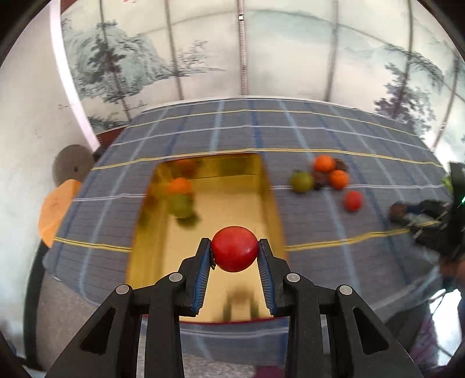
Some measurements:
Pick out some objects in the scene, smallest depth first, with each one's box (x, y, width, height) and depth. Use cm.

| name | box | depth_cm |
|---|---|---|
| green fruit | [168, 194, 26, 25] | 24.3 |
| green fruit | [290, 170, 24, 23] | 26.3 |
| orange fruit | [167, 177, 26, 18] | 26.7 |
| orange fruit | [330, 170, 20, 20] | 26.8 |
| brown round fruit | [312, 171, 18, 19] | 27.5 |
| orange fruit | [313, 155, 23, 18] | 28.4 |
| brown round fruit | [335, 158, 13, 14] | 29.2 |
| yellow rectangular tray | [126, 154, 160, 168] | 29.5 |

